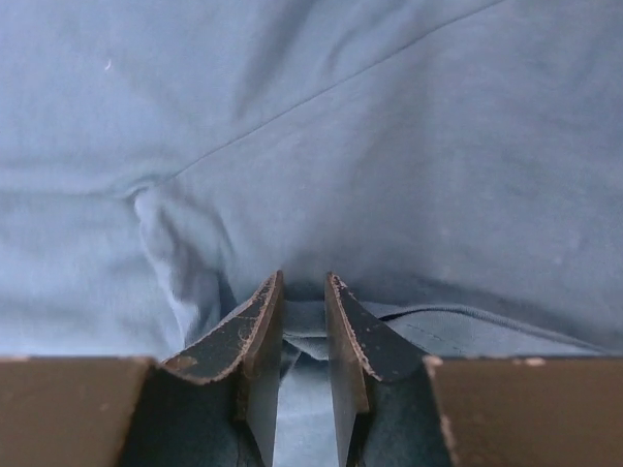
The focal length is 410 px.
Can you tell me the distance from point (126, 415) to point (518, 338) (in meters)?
0.14

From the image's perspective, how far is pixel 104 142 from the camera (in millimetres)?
163

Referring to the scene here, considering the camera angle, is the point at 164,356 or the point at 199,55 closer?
the point at 199,55

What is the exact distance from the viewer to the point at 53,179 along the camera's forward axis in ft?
0.56

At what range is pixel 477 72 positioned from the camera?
0.432 feet

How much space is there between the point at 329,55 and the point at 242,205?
0.06m

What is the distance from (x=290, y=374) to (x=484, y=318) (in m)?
0.08

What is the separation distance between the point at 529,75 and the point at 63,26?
174 millimetres

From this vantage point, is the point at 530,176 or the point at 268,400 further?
the point at 530,176

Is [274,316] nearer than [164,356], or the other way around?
[274,316]

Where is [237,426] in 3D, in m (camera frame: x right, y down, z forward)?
(-0.013, 0.034, 0.070)

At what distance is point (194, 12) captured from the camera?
14.5 cm

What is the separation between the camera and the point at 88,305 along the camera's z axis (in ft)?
0.59

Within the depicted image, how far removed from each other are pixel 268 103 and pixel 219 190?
0.124 ft

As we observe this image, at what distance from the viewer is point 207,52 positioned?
14.7cm

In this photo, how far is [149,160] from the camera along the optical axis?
0.523 ft

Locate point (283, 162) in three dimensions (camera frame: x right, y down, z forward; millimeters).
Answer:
(-10, -26, 149)

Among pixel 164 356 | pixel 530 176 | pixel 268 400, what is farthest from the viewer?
pixel 164 356

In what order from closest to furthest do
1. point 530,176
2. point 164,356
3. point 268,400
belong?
point 268,400 < point 530,176 < point 164,356

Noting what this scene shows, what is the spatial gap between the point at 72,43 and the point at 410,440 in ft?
0.60

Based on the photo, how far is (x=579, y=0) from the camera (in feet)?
0.39

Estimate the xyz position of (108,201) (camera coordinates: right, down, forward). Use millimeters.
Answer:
(-85, -13, 167)

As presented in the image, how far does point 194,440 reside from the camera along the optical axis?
0.05 m
